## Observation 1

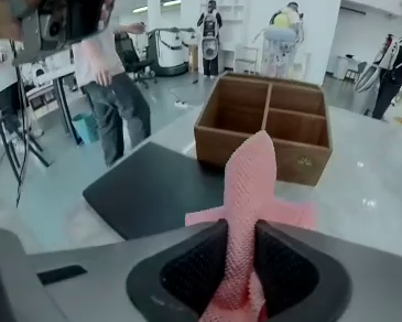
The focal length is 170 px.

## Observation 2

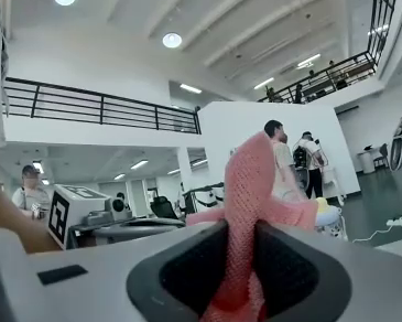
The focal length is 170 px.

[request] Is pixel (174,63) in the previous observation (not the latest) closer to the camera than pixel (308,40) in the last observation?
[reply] yes
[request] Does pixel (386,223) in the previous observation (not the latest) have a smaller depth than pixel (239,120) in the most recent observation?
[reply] yes
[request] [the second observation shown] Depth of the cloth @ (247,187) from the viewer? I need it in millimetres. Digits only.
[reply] 102
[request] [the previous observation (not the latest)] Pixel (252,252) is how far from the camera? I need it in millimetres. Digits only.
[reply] 100
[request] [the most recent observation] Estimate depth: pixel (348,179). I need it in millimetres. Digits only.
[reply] 2488
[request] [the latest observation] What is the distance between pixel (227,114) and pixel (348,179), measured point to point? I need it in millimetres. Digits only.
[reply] 3340
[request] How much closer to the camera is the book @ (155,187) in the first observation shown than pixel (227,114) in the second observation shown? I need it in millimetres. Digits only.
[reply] 4102
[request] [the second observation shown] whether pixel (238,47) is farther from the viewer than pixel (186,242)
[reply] yes
